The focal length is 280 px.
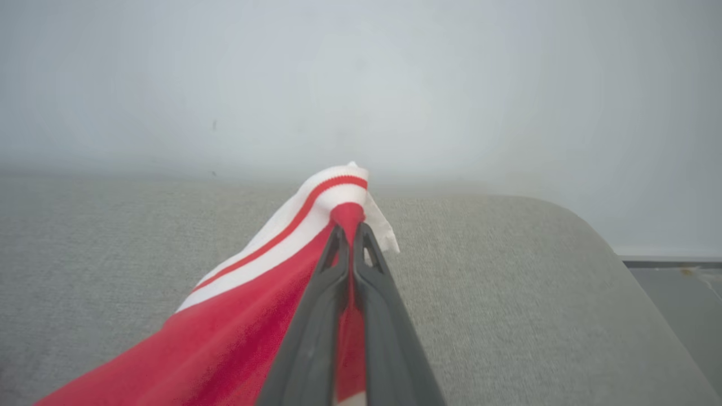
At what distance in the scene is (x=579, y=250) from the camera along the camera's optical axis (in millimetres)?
246

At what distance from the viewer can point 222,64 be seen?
0.33 m

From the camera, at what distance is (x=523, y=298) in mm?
206

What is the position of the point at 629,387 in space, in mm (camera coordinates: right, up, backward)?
(172, -106, -168)

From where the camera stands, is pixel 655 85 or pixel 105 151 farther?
pixel 105 151

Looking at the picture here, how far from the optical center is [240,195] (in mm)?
270

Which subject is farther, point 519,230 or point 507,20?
point 507,20

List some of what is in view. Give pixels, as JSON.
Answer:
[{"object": "garment", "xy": [254, 315]}]

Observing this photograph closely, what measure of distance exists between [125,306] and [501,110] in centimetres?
45.6

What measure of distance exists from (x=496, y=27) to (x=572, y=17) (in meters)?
0.09

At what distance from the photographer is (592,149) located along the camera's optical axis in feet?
1.38

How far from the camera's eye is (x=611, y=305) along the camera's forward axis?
8.20 inches

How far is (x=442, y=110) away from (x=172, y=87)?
0.36 meters

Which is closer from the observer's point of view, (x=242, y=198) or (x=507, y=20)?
(x=242, y=198)

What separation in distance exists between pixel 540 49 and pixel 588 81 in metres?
0.09

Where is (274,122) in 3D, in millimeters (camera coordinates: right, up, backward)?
(-124, 142, -387)

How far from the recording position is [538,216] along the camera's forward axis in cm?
27.4

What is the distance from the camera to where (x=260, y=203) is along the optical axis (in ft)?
0.86
